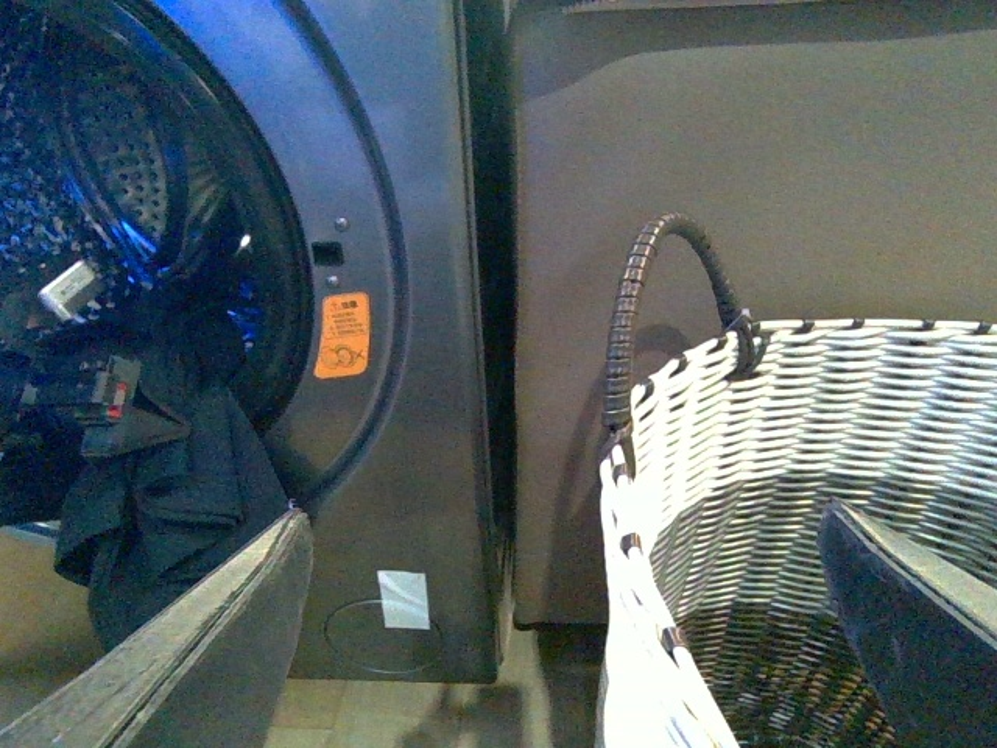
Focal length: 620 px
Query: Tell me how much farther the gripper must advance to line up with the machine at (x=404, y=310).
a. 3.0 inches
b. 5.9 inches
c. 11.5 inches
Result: c.
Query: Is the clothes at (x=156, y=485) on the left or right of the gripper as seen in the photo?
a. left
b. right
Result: a.
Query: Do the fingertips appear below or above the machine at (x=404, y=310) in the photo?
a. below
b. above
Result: a.
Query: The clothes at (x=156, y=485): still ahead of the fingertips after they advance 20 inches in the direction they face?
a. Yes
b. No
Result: b.
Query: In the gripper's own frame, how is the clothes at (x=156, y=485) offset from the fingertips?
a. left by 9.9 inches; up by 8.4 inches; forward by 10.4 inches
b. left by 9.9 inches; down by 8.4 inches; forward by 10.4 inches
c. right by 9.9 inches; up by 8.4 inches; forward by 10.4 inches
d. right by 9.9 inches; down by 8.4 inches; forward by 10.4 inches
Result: b.
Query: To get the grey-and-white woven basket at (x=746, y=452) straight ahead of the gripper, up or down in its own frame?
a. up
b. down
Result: b.
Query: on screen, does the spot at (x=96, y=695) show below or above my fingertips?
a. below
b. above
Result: a.
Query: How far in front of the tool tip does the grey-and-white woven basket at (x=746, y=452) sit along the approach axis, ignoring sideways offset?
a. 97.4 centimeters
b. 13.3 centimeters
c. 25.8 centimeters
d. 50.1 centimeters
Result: c.
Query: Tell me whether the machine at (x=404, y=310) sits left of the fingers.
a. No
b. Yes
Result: b.
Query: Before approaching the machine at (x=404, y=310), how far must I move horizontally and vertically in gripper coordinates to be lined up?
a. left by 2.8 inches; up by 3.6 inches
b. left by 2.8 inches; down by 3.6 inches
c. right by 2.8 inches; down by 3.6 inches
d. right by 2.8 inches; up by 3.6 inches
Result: b.
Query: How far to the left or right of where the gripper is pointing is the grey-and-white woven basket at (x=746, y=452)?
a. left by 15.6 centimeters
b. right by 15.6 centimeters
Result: b.
